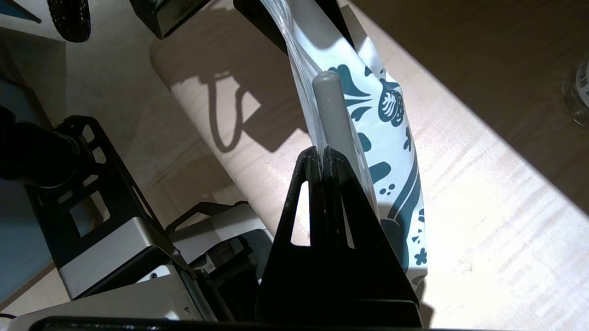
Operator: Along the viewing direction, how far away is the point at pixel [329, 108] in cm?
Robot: 12.6 cm
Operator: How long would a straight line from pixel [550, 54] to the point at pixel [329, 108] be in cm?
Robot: 26.4 cm
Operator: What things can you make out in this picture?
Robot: Black gripper fingers, a patterned packet, a grey rod, a wooden table, robot parts
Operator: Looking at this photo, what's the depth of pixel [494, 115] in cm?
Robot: 26.0 cm
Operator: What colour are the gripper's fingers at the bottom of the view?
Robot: Black
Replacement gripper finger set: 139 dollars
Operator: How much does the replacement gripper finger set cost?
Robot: The replacement gripper finger set costs 139 dollars.
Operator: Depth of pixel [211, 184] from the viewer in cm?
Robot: 123.6 cm
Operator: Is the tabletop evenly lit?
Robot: No, bright light with strong shadows
